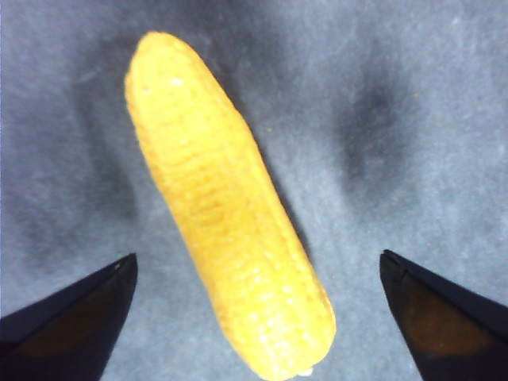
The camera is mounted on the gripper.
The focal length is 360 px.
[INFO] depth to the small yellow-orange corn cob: 0.12 meters
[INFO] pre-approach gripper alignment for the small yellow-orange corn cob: 0.01 meters left; 0.02 meters up
